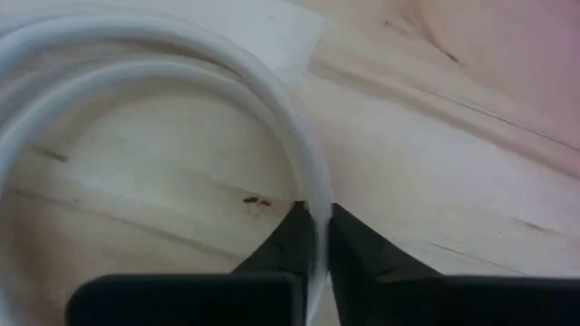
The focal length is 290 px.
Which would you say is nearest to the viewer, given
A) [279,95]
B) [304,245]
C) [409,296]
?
[409,296]

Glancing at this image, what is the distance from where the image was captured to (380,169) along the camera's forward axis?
0.11 meters

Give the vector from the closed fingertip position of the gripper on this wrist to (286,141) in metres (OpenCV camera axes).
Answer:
(-0.012, -0.027, -0.002)

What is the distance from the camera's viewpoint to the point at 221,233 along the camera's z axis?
4.43 inches

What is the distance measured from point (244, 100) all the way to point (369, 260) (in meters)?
0.07

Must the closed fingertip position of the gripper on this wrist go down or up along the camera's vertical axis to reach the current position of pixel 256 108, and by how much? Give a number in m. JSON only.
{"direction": "up", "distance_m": 0.038}

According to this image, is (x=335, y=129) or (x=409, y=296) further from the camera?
(x=335, y=129)

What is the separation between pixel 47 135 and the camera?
0.10 meters

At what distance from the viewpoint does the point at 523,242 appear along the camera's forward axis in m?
0.12

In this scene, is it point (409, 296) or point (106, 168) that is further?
point (106, 168)

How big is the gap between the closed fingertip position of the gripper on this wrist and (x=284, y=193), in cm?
1.5

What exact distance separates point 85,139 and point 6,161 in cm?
2.7

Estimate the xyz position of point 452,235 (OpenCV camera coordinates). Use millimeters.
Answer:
(66, 29, 119)

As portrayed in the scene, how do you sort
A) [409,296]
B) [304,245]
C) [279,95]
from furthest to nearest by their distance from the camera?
1. [279,95]
2. [304,245]
3. [409,296]

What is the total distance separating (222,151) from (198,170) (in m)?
0.01

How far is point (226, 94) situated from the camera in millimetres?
104

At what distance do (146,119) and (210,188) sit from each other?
33 millimetres

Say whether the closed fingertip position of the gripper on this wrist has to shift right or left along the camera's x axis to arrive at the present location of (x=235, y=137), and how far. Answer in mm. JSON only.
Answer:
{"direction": "left", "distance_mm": 31}

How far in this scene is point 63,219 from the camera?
0.11 metres

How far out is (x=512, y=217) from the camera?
120mm

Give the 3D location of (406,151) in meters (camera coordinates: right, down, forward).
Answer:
(0.045, -0.005, 0.113)

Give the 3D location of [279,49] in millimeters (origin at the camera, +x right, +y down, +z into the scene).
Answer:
(-4, -41, 104)

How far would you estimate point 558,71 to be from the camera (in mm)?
112

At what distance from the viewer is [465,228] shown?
0.12 meters

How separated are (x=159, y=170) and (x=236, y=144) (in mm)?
30

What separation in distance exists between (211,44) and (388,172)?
3.12 inches

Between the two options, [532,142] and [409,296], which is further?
[532,142]
